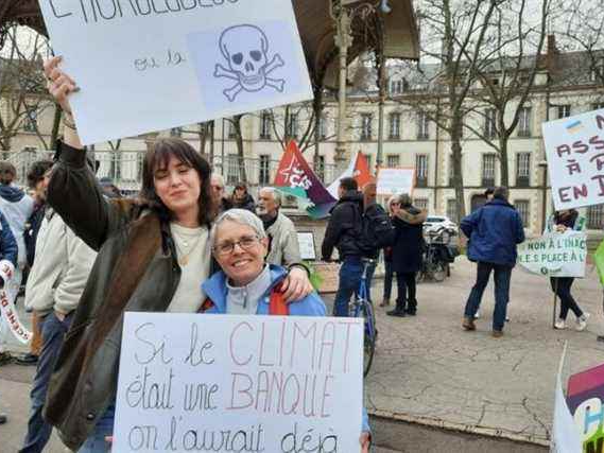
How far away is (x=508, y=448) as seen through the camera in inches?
157

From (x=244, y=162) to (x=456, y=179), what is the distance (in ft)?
49.8

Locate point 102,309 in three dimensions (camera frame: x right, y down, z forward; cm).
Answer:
(-61, 25, 183)

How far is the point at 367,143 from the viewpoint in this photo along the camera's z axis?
167 feet

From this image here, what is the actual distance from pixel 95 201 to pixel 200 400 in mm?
692

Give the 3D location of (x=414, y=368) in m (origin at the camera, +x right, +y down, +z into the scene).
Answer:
(1.13, 1.42, 5.90)

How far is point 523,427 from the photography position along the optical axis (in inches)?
169

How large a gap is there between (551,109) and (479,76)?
1011 inches

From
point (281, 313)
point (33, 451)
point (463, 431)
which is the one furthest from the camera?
point (463, 431)

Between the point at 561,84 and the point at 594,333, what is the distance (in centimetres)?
2602

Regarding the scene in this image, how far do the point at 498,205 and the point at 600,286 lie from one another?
7.47 m

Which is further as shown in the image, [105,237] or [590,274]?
[590,274]

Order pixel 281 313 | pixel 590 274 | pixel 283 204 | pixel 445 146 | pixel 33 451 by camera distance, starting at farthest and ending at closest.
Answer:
pixel 445 146 > pixel 590 274 > pixel 283 204 > pixel 33 451 > pixel 281 313

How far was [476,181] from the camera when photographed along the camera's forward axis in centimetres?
4962

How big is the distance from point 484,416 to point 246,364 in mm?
3368

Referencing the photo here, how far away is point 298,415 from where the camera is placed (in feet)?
5.53

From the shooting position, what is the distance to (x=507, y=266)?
7437 mm

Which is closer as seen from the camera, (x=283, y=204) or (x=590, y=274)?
(x=283, y=204)

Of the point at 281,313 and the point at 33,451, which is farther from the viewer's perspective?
the point at 33,451

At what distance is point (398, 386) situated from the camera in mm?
5284

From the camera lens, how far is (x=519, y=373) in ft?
18.9

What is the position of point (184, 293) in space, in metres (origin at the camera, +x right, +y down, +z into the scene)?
(-0.38, 0.21, 1.91)

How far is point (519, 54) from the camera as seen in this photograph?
75.6 feet
